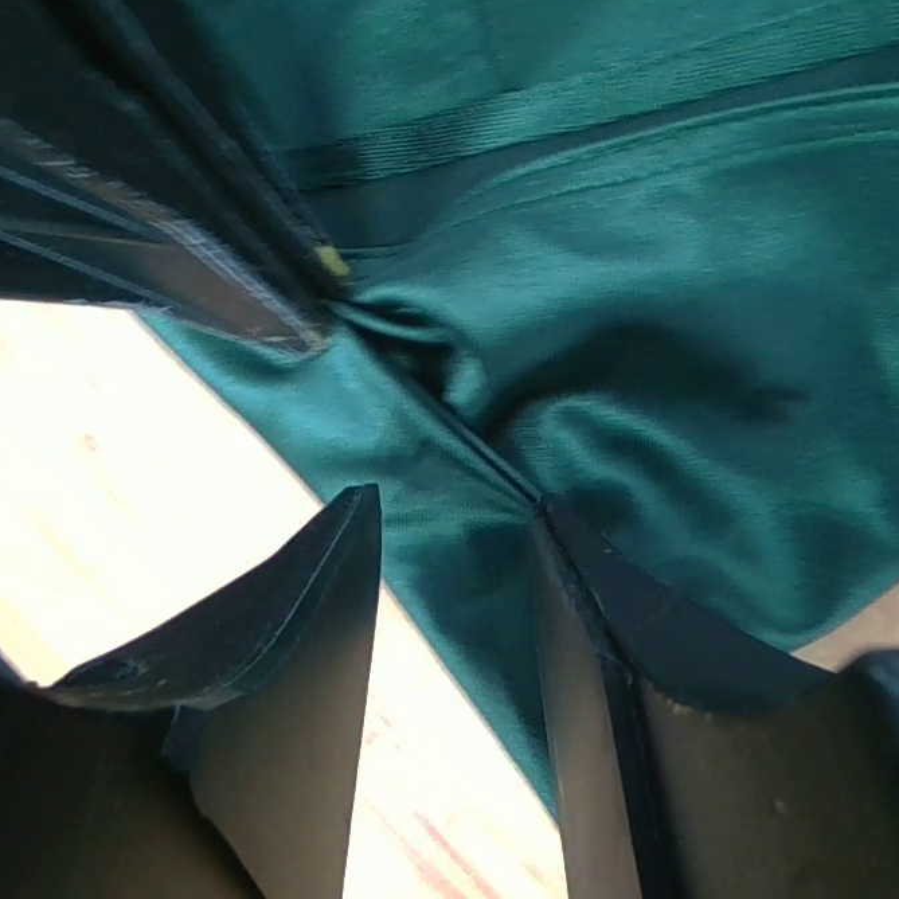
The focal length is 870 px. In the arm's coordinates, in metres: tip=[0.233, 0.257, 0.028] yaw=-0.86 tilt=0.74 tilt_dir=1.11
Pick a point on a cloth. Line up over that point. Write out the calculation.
Cloth: pixel (797, 202)
Going straight down, the gripper lands at: (479, 492)
Gap right in the image ≈ 0.052 m
Gap up in the image ≈ 0.051 m
Image right, in the arm's axes = (cos(yaw), sin(yaw)) = (cos(-0.86), sin(-0.86)) = (0.652, -0.758)
Image up, in the arm's axes = (-sin(yaw), cos(yaw)) = (0.758, 0.652)
Move = gap right · image right + gap up · image up = 0.052 · (0.652, -0.758) + 0.051 · (0.758, 0.652) = (0.073, -0.006) m
Goal = tip + move = (0.233, 0.257) + (0.073, -0.006) = (0.306, 0.251) m
Length of the move = √(0.073² + (-0.006)²) = 0.073 m
Lined up before moving (within 0.02 m)? 0.073 ≥ 0.02, so no
